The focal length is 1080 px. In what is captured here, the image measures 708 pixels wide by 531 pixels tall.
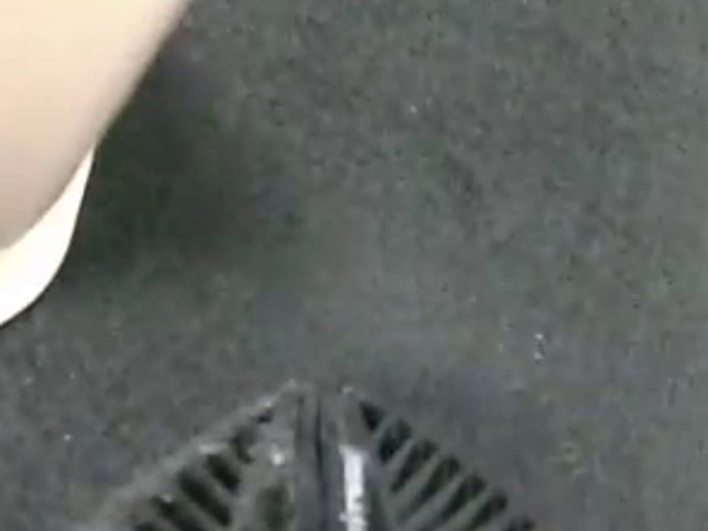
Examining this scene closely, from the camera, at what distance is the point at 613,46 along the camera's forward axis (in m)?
0.169

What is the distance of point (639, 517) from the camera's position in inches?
6.12

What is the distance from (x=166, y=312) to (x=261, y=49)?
3.9 cm

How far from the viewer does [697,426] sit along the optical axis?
16.2cm

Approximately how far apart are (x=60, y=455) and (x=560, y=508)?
0.223ft

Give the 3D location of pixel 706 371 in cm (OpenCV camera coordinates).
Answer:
(5.4, 1.6, 16.4)

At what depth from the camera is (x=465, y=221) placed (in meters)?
0.155

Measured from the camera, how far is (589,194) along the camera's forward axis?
163 mm

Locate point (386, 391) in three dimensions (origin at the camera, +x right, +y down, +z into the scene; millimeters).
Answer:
(4, 17, 146)

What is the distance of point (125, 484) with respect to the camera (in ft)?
0.435

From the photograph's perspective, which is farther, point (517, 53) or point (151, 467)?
point (517, 53)

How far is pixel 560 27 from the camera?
16.7cm

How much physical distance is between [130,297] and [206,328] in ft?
0.034

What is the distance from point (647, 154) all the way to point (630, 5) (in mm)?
25

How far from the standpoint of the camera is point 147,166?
140mm

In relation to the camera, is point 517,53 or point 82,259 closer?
point 82,259

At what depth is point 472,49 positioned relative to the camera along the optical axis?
161mm

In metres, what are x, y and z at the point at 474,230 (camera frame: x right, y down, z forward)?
(0.017, -0.005, 0.155)

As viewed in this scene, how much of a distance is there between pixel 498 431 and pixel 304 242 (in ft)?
0.124

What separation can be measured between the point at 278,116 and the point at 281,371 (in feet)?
0.114
